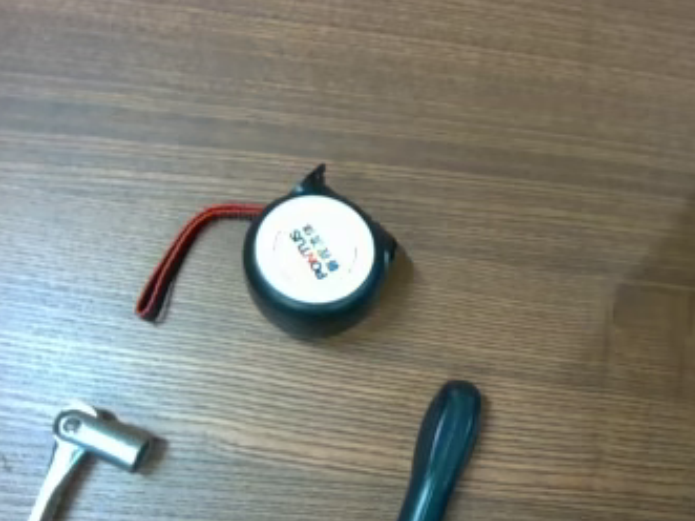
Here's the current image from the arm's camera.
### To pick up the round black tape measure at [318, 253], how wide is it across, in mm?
54 mm

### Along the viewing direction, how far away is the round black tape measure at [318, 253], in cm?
25.7 cm

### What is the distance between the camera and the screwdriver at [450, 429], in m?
0.268 m

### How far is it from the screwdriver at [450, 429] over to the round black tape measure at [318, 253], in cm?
8.5 cm

